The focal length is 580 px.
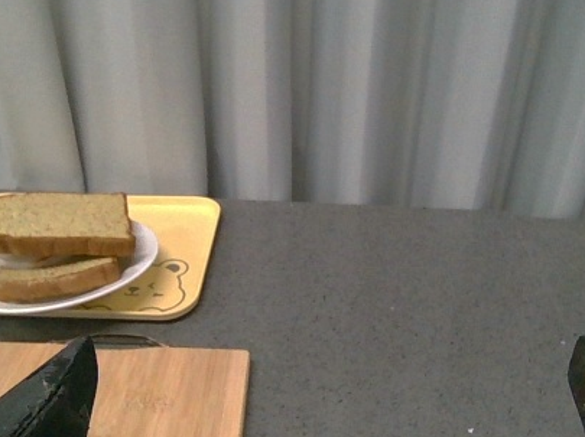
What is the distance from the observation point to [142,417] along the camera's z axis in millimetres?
421

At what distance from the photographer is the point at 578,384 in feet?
0.33

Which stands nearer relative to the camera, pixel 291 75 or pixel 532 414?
pixel 532 414

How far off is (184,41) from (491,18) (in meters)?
0.34

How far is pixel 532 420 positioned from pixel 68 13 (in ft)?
2.02

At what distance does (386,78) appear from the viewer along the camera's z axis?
2.210 feet

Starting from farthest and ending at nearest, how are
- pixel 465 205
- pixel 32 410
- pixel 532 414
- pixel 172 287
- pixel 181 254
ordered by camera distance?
pixel 465 205 → pixel 181 254 → pixel 172 287 → pixel 532 414 → pixel 32 410

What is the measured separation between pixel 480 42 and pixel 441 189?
187 mm

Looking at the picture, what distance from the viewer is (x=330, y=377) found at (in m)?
0.48

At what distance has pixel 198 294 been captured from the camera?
1.824ft

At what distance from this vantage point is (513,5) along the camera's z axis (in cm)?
61.7

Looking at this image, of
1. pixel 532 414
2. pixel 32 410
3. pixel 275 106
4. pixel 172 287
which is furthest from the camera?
pixel 275 106

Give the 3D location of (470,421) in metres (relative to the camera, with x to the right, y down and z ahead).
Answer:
(0.135, 0.155, 0.440)

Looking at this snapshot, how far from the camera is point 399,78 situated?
68.8 centimetres

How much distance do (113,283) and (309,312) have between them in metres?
0.18

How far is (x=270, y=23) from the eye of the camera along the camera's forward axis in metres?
0.63

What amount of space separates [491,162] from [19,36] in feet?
1.87

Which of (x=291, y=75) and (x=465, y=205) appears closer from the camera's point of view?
(x=291, y=75)

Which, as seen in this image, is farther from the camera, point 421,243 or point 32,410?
point 421,243

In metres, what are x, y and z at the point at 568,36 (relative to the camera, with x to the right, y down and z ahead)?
(0.308, -0.204, 0.651)

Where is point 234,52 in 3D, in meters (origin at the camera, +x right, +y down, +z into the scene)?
(-0.067, -0.191, 0.659)

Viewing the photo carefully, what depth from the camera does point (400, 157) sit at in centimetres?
74.5

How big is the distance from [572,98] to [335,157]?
0.923 feet
